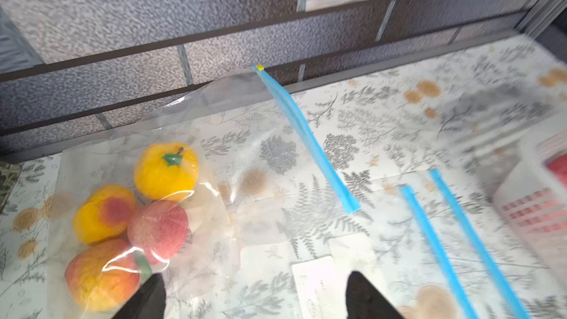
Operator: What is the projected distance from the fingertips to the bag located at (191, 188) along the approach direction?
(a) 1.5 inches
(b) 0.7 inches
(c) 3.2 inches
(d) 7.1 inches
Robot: d
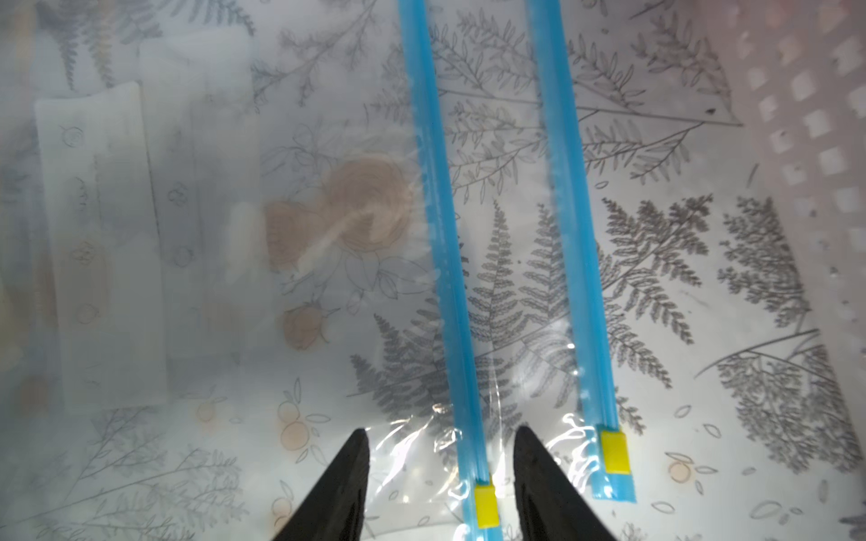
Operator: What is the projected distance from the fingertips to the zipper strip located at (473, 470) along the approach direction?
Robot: 0.5 inches.
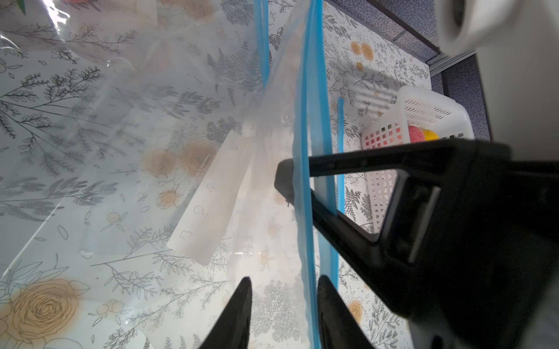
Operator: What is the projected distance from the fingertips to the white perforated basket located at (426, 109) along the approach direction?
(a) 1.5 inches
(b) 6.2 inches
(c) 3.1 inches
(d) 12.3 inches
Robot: d
